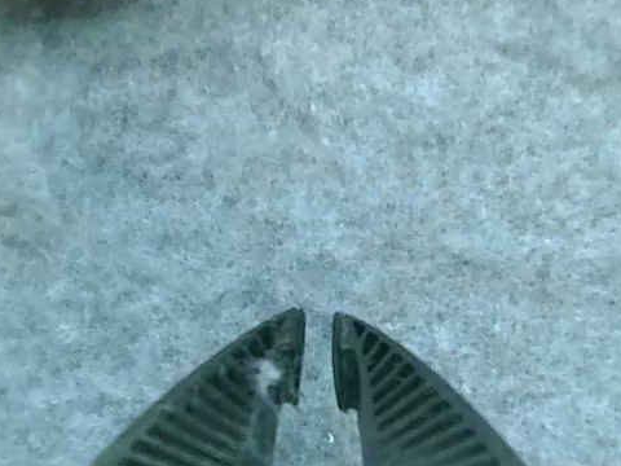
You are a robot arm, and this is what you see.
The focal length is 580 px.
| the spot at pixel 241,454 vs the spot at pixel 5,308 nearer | The spot at pixel 241,454 |
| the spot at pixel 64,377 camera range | 147 millimetres |
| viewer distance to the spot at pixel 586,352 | 130 millimetres |
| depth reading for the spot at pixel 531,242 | 135 millimetres |
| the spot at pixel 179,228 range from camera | 149 millimetres |
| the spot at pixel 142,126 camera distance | 154 millimetres |
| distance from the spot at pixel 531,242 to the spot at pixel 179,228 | 86 millimetres |
